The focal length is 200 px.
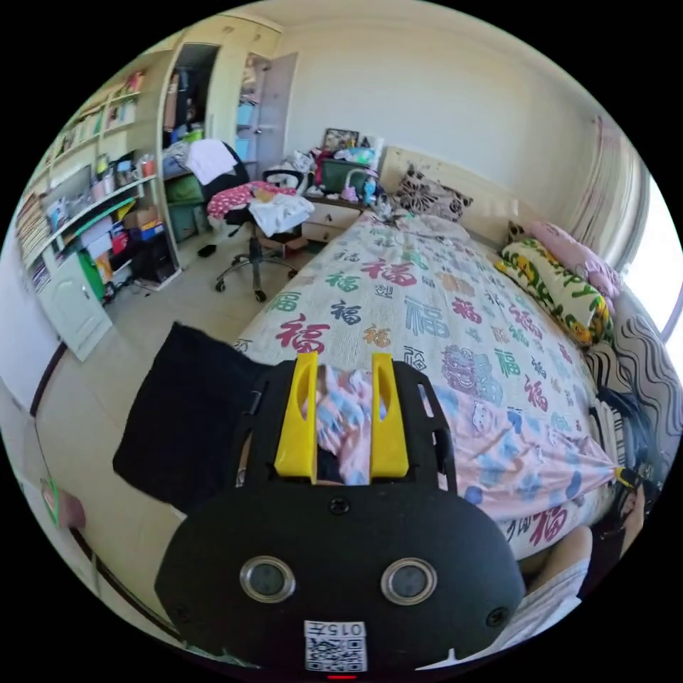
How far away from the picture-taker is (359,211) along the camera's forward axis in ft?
4.295

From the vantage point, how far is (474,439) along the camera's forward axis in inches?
12.38

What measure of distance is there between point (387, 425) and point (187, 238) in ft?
8.007

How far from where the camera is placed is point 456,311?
0.587 metres

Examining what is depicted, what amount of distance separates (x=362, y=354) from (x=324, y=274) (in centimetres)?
32.9

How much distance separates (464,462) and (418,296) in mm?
483

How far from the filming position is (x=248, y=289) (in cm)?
122.4

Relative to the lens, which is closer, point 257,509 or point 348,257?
point 257,509

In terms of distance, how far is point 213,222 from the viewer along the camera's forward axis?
0.826 meters

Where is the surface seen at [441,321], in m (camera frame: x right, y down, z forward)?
(0.285, -0.077, 0.540)

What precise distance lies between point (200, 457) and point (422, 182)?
1.932 m

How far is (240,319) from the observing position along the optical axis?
1.054 metres

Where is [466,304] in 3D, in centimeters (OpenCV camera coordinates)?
(44.2, -15.6, 63.2)

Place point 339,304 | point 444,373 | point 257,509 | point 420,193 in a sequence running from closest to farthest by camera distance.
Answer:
1. point 257,509
2. point 444,373
3. point 339,304
4. point 420,193

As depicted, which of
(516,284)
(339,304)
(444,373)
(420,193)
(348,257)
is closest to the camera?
(444,373)

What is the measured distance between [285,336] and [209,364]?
19.7 centimetres

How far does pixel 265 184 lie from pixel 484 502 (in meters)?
1.773

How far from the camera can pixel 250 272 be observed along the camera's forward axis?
1345 millimetres

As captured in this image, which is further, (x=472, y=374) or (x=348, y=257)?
(x=348, y=257)

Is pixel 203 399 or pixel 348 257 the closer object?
pixel 203 399

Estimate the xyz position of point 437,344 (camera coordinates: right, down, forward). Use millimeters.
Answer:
(238, -7, 473)

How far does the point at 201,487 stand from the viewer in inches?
6.20

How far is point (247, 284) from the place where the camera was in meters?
1.262
